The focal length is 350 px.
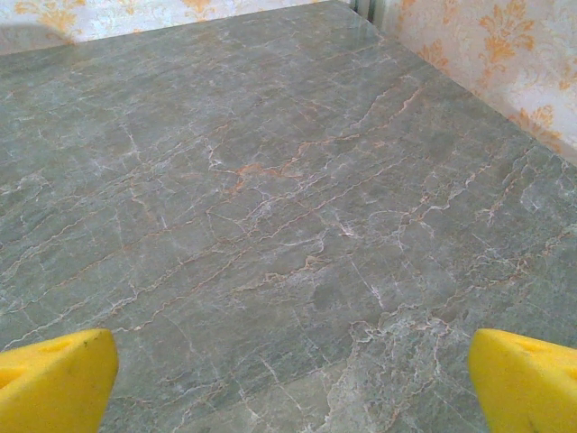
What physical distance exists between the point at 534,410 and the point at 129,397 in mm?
143

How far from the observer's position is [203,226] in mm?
205

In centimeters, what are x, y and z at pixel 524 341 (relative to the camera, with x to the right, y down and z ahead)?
(5.4, 3.0, 8.2)

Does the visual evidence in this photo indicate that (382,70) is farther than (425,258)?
Yes

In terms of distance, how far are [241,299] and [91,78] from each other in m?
0.27

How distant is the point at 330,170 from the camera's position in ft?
0.77

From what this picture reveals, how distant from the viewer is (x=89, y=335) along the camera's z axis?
84mm

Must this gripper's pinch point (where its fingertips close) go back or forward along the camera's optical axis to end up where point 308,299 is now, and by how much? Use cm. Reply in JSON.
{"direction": "forward", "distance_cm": 8.1}

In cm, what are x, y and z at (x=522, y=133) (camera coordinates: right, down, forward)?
(17.4, -6.0, 26.3)

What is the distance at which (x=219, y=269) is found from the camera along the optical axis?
18.6 cm

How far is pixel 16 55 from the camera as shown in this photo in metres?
0.35

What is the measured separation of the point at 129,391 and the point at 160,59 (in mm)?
305

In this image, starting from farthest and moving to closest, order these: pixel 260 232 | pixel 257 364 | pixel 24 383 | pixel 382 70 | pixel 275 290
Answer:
pixel 382 70 > pixel 260 232 > pixel 275 290 > pixel 257 364 > pixel 24 383

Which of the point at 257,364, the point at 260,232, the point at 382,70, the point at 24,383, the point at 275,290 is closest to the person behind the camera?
the point at 24,383

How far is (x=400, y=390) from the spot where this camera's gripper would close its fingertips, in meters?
0.08

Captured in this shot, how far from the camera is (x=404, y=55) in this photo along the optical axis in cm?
34.7

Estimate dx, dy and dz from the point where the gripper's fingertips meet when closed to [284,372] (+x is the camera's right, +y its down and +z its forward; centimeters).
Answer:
(-0.4, 3.3, 5.8)

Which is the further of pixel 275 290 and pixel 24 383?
pixel 275 290

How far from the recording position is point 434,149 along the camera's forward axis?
0.823ft

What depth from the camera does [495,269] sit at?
185mm

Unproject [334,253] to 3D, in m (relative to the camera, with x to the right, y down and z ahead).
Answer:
(0.023, 0.021, 0.192)

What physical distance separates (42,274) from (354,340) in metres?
0.16

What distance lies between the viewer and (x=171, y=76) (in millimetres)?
321

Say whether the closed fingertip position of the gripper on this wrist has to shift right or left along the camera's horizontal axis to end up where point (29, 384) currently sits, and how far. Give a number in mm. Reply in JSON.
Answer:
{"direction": "left", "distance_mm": 49}

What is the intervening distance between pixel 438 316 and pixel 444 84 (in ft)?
0.74

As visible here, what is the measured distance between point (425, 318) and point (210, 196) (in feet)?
0.46

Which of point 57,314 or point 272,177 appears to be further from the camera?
point 272,177
